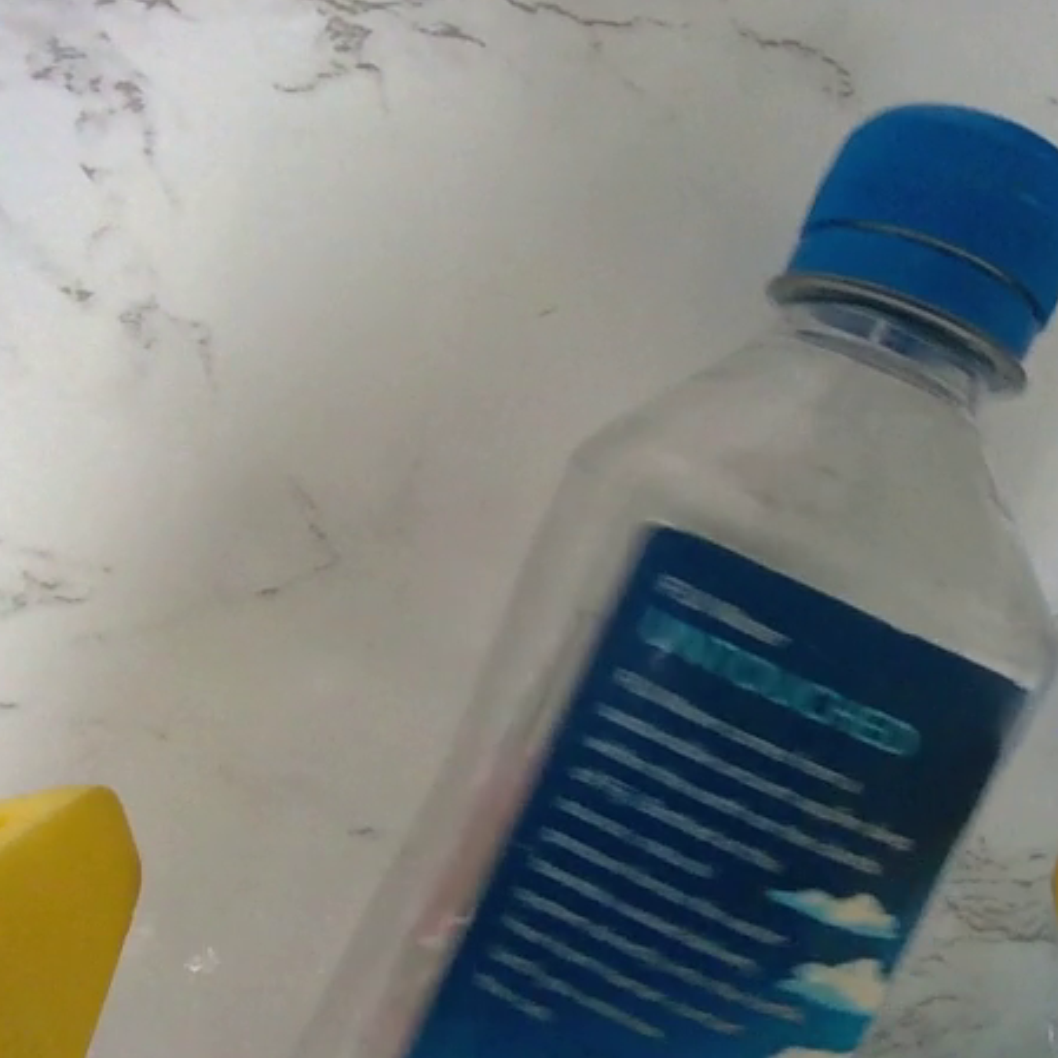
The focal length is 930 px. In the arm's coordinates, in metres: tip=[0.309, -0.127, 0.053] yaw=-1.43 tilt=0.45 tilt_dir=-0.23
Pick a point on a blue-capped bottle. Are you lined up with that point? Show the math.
Blue-capped bottle: at (632, 894)
Spot straight below the gripper: (595, 842)
Offset right in the picture ≈ 0.002 m
Offset up in the picture ≈ -0.001 m
Picture right, in the arm's axes = (cos(yaw), sin(yaw)) = (cos(-1.43), sin(-1.43)) = (0.140, -0.990)
Picture up, in the arm's axes = (-sin(yaw), cos(yaw)) = (0.990, 0.140)
Move = offset right × picture right + offset up × picture up = 0.002 × (0.140, -0.990) + (-0.001) × (0.990, 0.140) = (-0.001, -0.002) m
Target = tip + move = (0.309, -0.127) + (-0.001, -0.002) = (0.308, -0.129) m
Length of the move = √((-0.001)² + (-0.002)²) = 0.002 m
Lined up (within 0.02 m)? 0.002 < 0.02, so yes
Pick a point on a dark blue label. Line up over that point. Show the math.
Dark blue label: at (769, 759)
Spot straight below the gripper: (595, 842)
Offset right in the picture ≈ 0.015 m
Offset up in the picture ≈ 0.012 m
Picture right, in the arm's axes = (cos(yaw), sin(yaw)) = (cos(-1.43), sin(-1.43)) = (0.140, -0.990)
Picture up, in the arm's axes = (-sin(yaw), cos(yaw)) = (0.990, 0.140)
Move = offset right × picture right + offset up × picture up = 0.015 × (0.140, -0.990) + 0.012 × (0.990, 0.140) = (0.014, -0.013) m
Target = tip + move = (0.309, -0.127) + (0.014, -0.013) = (0.323, -0.140) m
Length of the move = √(0.014² + (-0.013)²) = 0.019 m
Already lined up (within 0.02 m)? 0.019 < 0.02, so yes
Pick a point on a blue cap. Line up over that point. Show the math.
Blue cap: at (948, 206)
Spot straight below the gripper: (595, 842)
Offset right in the picture ≈ 0.034 m
Offset up in the picture ≈ 0.065 m
Picture right, in the arm's axes = (cos(yaw), sin(yaw)) = (cos(-1.43), sin(-1.43)) = (0.140, -0.990)
Picture up, in the arm's axes = (-sin(yaw), cos(yaw)) = (0.990, 0.140)
Move = offset right × picture right + offset up × picture up = 0.034 × (0.140, -0.990) + 0.065 × (0.990, 0.140) = (0.069, -0.025) m
Target = tip + move = (0.309, -0.127) + (0.069, -0.025) = (0.378, -0.152) m
Length of the move = √(0.069² + (-0.025)²) = 0.073 m
Already lined up (within 0.02 m)? 0.073 ≥ 0.02, so no
